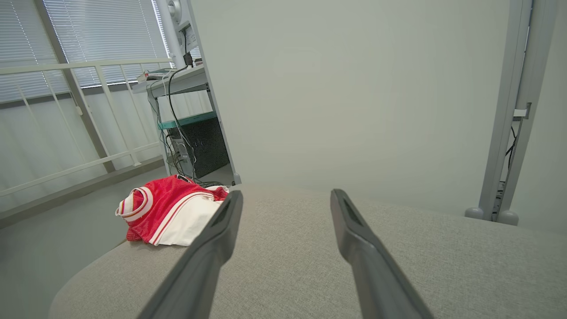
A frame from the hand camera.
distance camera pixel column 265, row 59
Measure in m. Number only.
0.753
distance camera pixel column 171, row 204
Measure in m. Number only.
0.429
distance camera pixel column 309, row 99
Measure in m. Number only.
0.714
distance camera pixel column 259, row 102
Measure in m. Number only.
0.844
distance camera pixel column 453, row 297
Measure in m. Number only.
0.215
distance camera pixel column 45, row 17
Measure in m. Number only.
1.657
